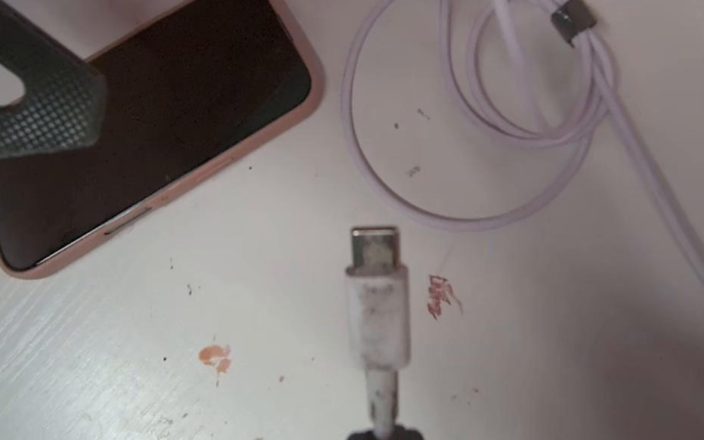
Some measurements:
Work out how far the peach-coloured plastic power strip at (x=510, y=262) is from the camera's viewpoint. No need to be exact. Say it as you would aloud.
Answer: not found
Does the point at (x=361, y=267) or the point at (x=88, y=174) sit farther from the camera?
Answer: the point at (x=88, y=174)
